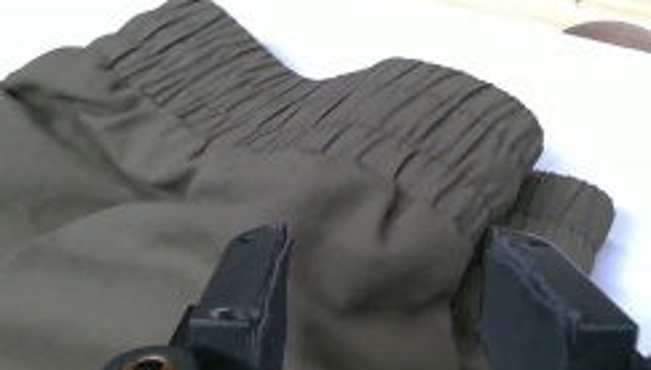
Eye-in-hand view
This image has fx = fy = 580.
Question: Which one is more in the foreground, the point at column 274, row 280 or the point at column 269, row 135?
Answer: point at column 274, row 280

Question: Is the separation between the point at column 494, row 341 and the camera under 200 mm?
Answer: Yes

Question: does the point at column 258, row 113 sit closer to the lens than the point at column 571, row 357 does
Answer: No

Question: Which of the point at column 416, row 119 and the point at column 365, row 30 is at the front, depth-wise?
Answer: point at column 416, row 119

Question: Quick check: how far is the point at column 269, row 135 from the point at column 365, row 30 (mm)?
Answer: 91

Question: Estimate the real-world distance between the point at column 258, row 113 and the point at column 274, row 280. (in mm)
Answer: 113

